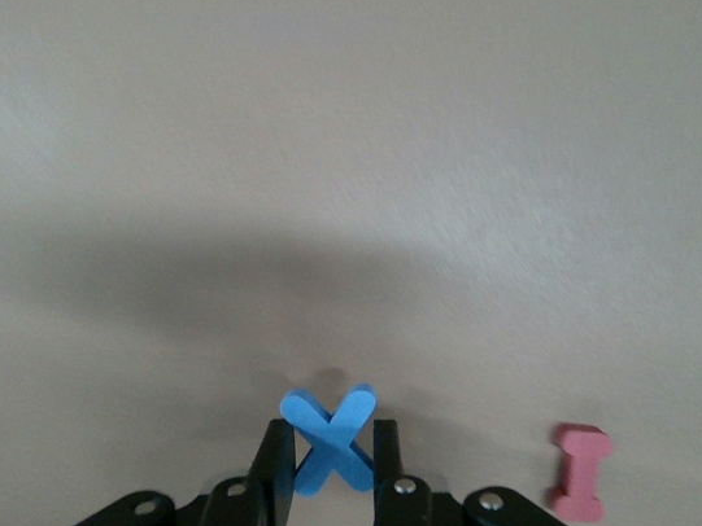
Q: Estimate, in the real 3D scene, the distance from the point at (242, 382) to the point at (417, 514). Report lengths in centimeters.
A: 8.5 centimeters
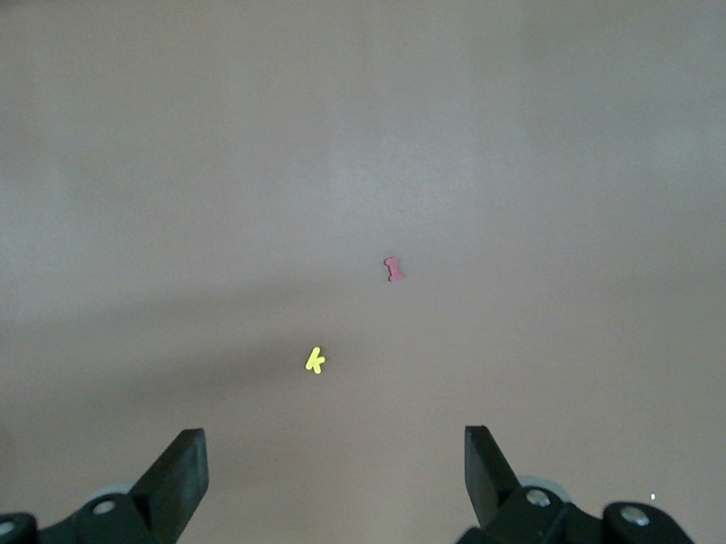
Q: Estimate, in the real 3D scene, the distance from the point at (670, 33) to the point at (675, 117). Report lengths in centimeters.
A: 11.3 centimeters
